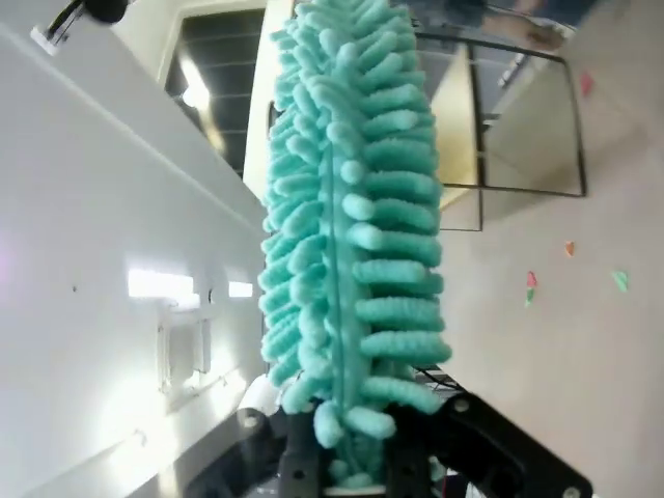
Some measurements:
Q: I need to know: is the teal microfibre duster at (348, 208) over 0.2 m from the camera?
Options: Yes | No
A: No
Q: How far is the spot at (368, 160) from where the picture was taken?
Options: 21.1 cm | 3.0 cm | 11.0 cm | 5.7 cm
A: 11.0 cm
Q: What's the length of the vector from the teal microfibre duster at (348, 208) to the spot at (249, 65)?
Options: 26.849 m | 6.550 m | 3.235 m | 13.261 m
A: 6.550 m
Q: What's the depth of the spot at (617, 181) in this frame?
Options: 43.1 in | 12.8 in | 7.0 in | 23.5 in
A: 12.8 in
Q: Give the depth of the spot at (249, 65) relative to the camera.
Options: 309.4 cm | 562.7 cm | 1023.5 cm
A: 562.7 cm
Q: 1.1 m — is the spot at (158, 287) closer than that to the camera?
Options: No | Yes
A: No
